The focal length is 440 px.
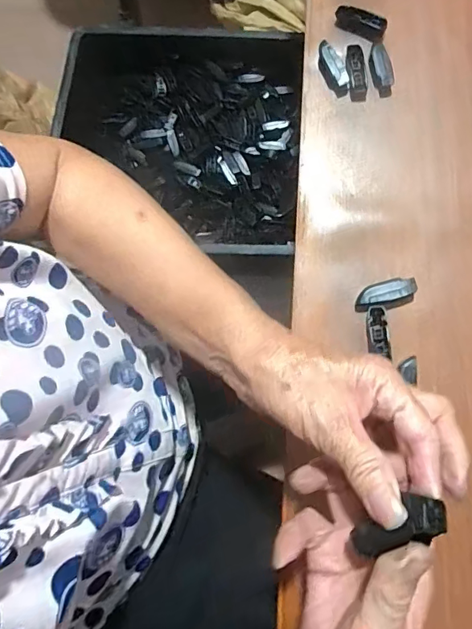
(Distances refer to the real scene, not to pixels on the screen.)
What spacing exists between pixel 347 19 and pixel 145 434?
1.439 ft

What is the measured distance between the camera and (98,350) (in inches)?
14.28

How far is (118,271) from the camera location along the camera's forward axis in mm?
324

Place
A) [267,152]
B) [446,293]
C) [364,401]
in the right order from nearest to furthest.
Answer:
[364,401] → [446,293] → [267,152]

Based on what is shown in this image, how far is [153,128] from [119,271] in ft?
2.02

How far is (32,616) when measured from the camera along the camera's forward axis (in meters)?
0.30

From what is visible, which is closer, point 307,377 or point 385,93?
point 307,377

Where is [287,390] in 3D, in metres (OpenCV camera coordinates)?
(0.030, 0.036, 0.248)

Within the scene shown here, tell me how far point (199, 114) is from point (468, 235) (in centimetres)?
60.5

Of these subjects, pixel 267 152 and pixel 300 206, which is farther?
pixel 267 152

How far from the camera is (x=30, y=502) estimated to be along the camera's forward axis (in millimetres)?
302

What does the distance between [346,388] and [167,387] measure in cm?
24.7

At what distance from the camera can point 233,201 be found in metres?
0.80

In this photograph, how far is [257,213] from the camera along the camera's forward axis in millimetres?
791

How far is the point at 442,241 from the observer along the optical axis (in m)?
0.39

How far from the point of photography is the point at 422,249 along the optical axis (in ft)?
1.27

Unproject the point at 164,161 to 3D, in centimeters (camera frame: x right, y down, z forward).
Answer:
(-13.3, -29.7, 82.8)

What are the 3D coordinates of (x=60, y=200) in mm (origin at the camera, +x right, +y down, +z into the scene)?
(-116, -83, 319)

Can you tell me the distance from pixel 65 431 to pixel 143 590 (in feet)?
1.01

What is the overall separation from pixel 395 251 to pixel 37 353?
28.7cm

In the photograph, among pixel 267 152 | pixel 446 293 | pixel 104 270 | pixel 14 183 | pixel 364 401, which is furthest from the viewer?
pixel 267 152

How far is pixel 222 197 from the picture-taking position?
2.637 ft

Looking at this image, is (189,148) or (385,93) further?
(189,148)
